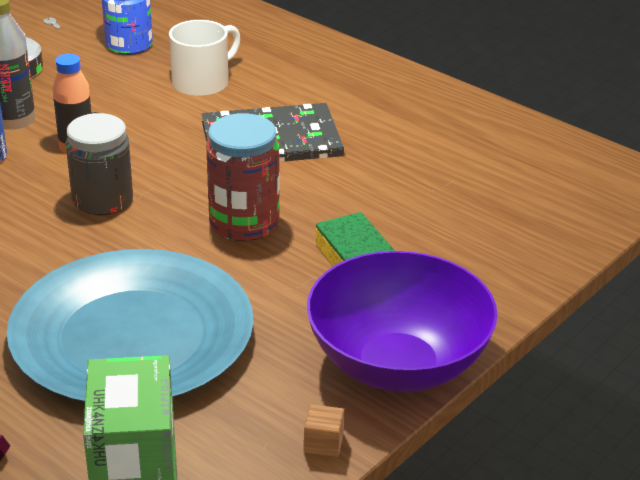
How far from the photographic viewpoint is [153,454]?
3.621 feet

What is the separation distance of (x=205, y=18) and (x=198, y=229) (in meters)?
0.57

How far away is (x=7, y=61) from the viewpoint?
5.711 ft

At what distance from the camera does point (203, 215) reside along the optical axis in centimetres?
164.2

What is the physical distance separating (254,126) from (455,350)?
358mm

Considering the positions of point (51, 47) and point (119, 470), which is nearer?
point (119, 470)

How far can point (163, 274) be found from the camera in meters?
1.52

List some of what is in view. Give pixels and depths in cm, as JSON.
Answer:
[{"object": "bowl", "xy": [401, 319], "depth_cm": 146.9}, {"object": "block", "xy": [324, 430], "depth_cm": 129.1}]

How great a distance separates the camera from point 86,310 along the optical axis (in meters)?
1.48

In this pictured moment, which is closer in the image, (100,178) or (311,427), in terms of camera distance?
(311,427)

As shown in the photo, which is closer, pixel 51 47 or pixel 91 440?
pixel 91 440

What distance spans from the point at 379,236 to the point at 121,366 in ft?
1.59

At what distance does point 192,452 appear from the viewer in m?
1.31

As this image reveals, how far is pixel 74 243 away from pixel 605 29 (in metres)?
2.58

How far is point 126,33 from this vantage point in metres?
1.95

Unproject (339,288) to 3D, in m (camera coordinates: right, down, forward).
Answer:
(0.021, 0.052, 1.450)

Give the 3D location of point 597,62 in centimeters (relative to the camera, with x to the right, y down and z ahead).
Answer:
(76.0, -48.6, 367.7)

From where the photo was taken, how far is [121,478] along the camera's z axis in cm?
111.6
